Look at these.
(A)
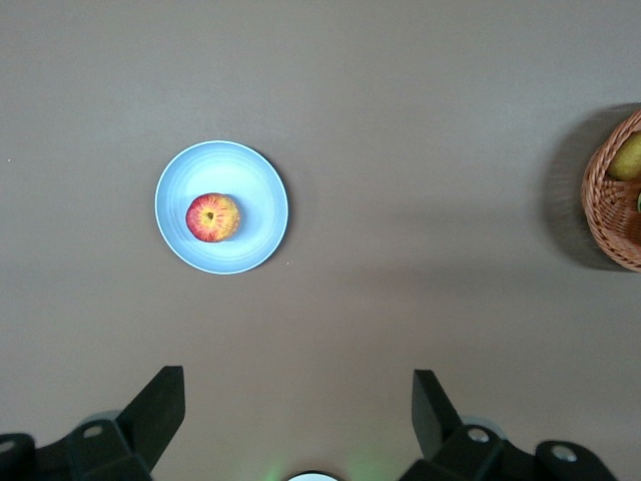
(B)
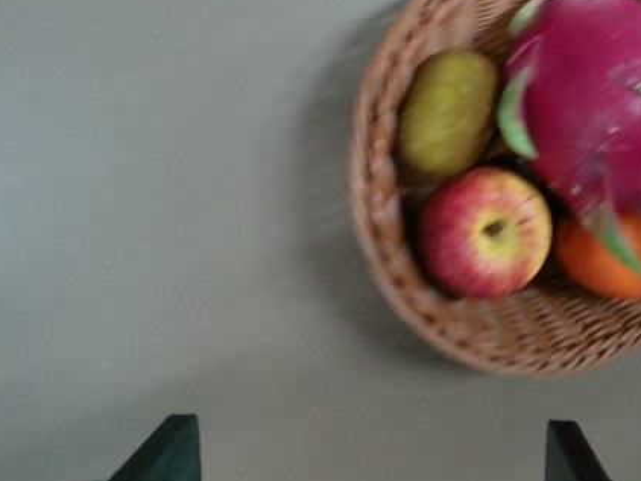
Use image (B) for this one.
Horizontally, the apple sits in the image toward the right.
